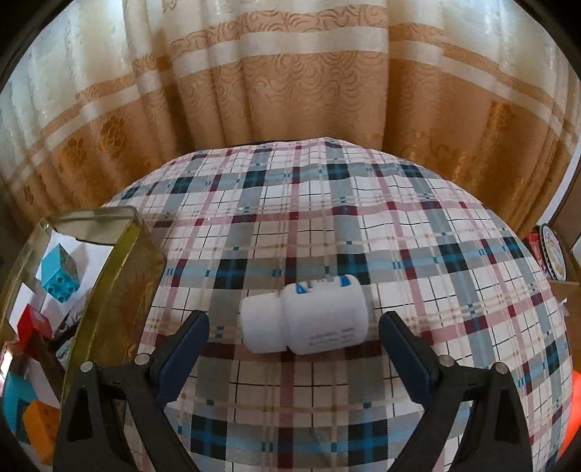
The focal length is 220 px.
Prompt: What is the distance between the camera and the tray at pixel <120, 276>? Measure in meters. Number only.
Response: 0.103

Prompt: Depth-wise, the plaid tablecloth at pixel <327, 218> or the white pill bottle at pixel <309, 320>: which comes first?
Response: white pill bottle

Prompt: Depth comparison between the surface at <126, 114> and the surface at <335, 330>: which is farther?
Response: surface at <126, 114>

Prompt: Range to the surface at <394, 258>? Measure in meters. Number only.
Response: 0.145

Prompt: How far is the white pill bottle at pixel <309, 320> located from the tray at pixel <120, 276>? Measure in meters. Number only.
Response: 0.111

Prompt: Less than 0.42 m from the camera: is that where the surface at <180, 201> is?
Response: yes

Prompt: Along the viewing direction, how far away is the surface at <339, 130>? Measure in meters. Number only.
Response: 0.269

